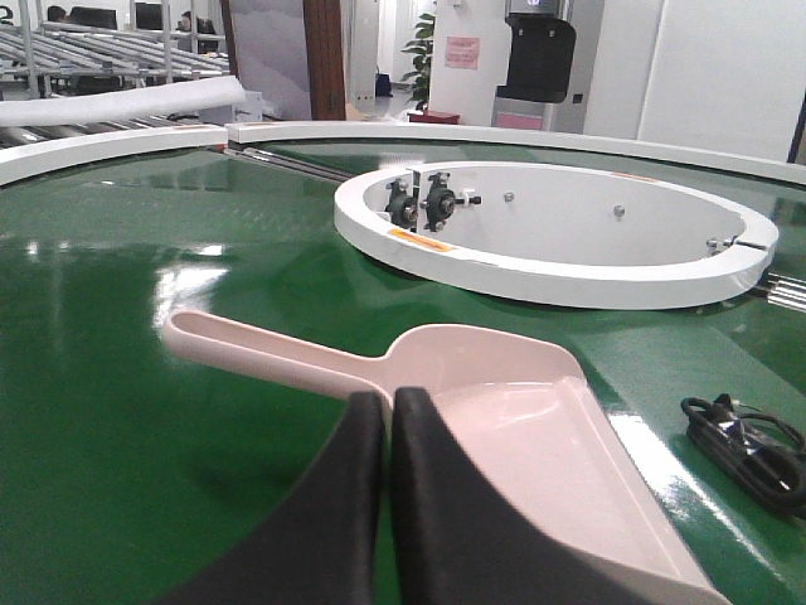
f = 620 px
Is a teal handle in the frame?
no
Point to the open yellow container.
I can't spot any open yellow container.
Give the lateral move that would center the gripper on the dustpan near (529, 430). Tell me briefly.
About 0.101m right.
